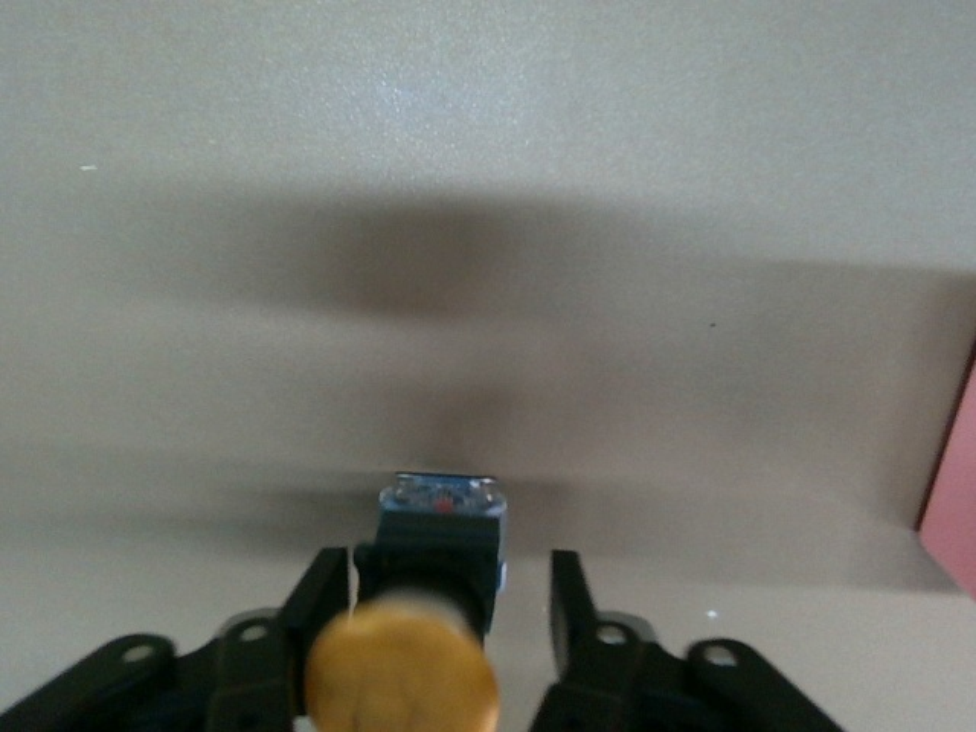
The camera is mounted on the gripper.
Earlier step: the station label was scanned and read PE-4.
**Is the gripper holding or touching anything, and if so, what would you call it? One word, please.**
Unclear

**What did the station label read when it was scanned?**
It read PE-4.

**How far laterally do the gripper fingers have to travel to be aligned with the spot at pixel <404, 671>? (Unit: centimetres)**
Left 0.7 cm.

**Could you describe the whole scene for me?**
A pair of black gripper jaws reaches in from the bottom over a plain, pale grey surface crossed by soft shadows. Between the jaws are a rounded orange-yellow thing and a dark piece with a clear, bluish end. Part of a pink object shows at the right edge.

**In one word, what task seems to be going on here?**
Grasping

